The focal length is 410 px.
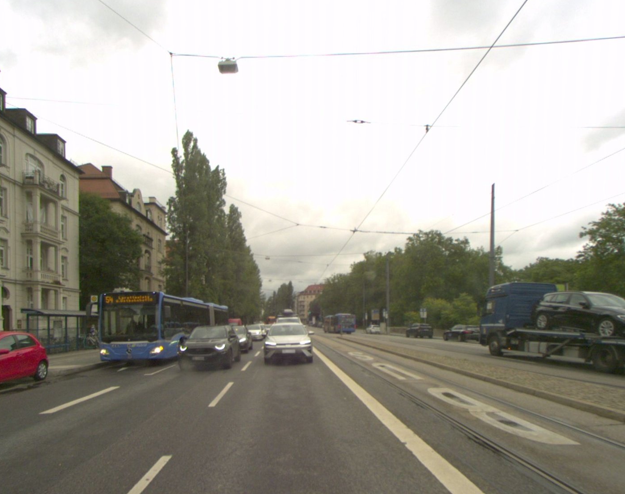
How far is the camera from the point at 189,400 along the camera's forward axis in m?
8.29

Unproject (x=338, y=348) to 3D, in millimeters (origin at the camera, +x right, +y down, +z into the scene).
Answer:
(1390, 5789, 22555)

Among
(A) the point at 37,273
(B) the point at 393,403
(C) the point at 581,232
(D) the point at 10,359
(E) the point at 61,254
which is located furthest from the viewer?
(C) the point at 581,232

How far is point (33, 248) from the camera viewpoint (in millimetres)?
30571

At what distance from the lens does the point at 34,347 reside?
36.8ft

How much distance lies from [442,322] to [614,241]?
21839mm

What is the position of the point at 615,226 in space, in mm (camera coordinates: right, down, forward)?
(35387, -1834, 51902)

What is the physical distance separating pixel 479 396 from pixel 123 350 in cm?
1218

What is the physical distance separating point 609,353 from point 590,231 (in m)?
47.7

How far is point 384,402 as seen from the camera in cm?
770

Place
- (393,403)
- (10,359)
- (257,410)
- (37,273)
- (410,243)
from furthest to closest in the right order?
1. (410,243)
2. (37,273)
3. (10,359)
4. (393,403)
5. (257,410)

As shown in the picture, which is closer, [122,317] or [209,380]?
[209,380]

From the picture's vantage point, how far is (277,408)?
7348 mm

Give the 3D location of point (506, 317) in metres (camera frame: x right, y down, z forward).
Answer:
(7.83, 2.96, 16.90)

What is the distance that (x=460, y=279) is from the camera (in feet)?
252

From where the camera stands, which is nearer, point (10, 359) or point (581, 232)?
point (10, 359)

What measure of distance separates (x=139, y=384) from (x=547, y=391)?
407 inches

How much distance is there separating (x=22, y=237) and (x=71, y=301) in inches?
340

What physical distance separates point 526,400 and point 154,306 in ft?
41.1

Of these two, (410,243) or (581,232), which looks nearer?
(581,232)

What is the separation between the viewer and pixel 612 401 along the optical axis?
724 centimetres

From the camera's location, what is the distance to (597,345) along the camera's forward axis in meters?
12.3

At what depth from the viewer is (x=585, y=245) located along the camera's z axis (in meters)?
60.0
